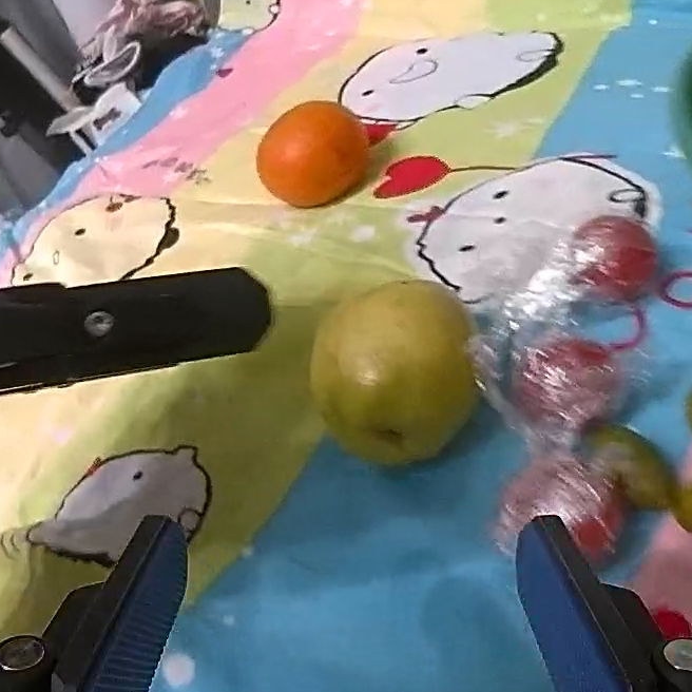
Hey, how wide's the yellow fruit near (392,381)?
5.1 centimeters
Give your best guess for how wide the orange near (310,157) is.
6.3 centimeters
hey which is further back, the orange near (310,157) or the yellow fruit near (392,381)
The orange
